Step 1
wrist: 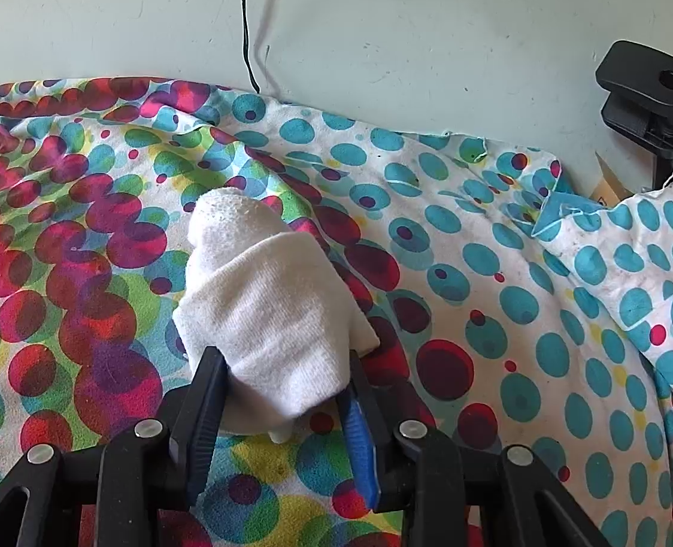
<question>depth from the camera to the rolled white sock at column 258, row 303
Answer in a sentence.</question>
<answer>As far as I can tell, the rolled white sock at column 258, row 303 is 10.5 cm from the camera.</answer>
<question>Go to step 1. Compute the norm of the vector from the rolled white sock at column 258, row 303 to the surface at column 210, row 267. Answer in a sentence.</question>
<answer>As the crow flies, the rolled white sock at column 258, row 303 to the surface at column 210, row 267 is 2.1 cm.</answer>
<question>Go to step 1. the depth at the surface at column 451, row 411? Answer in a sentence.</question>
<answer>Looking through the camera, the surface at column 451, row 411 is about 13.8 cm away.</answer>
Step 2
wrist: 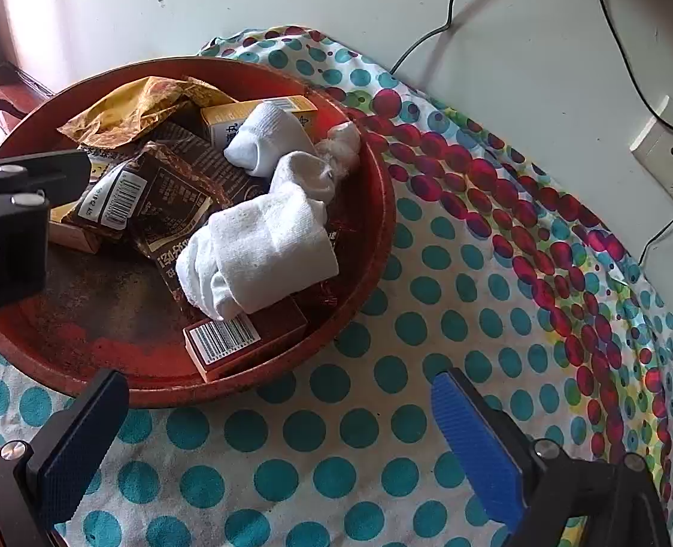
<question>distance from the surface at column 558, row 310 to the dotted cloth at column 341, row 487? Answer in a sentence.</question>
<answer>Measured in 3D, the distance from the surface at column 558, row 310 to the dotted cloth at column 341, row 487 is 24.8 cm.</answer>
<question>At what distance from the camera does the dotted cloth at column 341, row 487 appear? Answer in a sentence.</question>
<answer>From the lens, the dotted cloth at column 341, row 487 is about 18.5 cm away.</answer>
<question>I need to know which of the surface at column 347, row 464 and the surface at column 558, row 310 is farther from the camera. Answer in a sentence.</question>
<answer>Of the surface at column 347, row 464 and the surface at column 558, row 310, the more remote from the camera is the surface at column 558, row 310.</answer>
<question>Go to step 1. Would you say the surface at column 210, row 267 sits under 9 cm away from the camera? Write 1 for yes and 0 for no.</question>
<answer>0</answer>
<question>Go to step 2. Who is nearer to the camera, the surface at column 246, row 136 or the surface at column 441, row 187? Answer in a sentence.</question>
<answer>Between the surface at column 246, row 136 and the surface at column 441, row 187, the one closer to the camera is the surface at column 246, row 136.</answer>
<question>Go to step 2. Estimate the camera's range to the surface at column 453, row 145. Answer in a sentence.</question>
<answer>The distance from the camera to the surface at column 453, row 145 is 35.9 cm.</answer>
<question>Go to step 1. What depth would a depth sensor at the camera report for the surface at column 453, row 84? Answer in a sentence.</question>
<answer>The surface at column 453, row 84 is at a depth of 23.7 cm.</answer>
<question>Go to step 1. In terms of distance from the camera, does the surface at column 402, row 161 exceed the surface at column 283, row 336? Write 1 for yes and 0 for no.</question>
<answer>1</answer>
